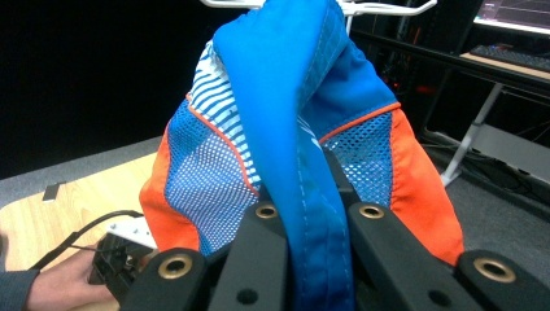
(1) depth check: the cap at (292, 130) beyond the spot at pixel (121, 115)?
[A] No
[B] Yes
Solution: A
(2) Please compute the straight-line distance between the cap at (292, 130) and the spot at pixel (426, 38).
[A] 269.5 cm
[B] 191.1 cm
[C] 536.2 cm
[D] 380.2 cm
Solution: B
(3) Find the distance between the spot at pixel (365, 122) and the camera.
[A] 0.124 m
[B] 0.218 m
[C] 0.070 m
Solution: A
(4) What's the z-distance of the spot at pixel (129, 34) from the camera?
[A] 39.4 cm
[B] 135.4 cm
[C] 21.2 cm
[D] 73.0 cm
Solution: B
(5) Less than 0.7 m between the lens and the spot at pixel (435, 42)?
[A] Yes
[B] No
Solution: B
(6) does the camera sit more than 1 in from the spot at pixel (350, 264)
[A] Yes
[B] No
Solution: A
